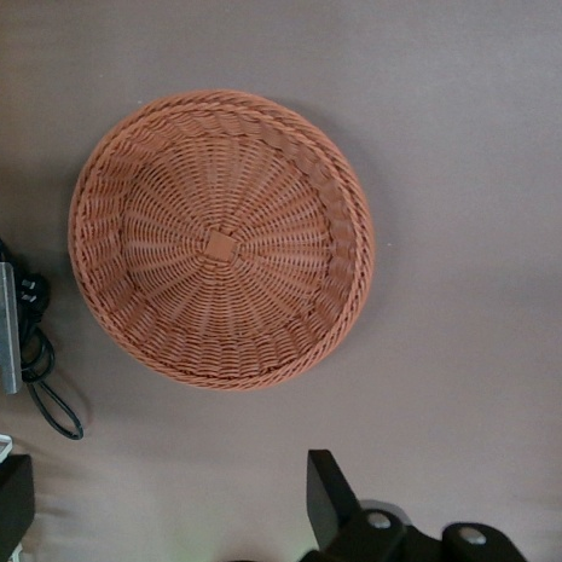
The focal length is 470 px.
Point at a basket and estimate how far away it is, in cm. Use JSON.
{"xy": [222, 236], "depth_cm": 48.0}
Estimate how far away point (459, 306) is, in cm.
48.4
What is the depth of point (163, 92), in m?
0.449
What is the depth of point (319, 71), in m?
0.422
